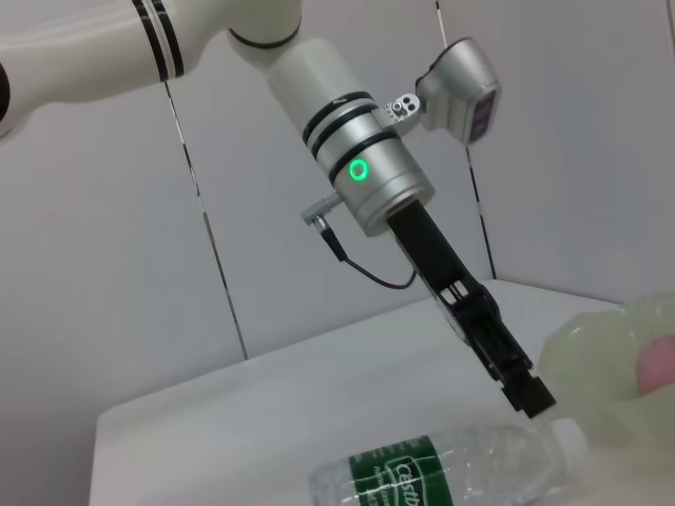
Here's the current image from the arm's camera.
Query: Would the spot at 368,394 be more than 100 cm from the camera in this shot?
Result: No.
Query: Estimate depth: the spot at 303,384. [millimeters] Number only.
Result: 757
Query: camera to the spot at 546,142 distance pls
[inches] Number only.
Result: 31.9
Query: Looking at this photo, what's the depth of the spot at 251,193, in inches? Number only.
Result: 35.8
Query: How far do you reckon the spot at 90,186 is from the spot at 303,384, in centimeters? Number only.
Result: 38.6
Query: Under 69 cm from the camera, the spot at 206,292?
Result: No.
